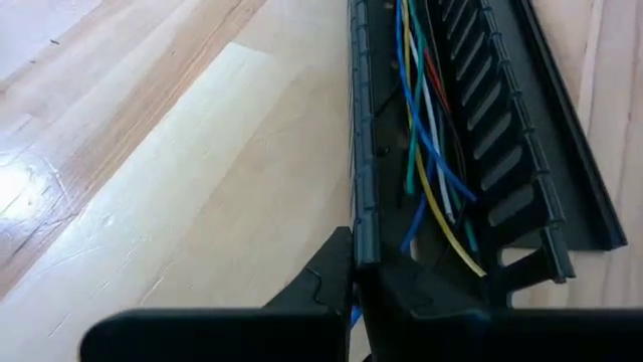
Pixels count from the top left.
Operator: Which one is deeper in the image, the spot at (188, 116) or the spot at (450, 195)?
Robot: The spot at (188, 116)
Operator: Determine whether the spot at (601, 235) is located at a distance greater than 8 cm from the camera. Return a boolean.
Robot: True
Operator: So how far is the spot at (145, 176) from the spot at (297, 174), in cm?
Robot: 7.5 cm
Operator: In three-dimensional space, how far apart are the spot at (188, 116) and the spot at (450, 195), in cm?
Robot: 13.8 cm
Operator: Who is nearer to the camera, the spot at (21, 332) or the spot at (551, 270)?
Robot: The spot at (551, 270)
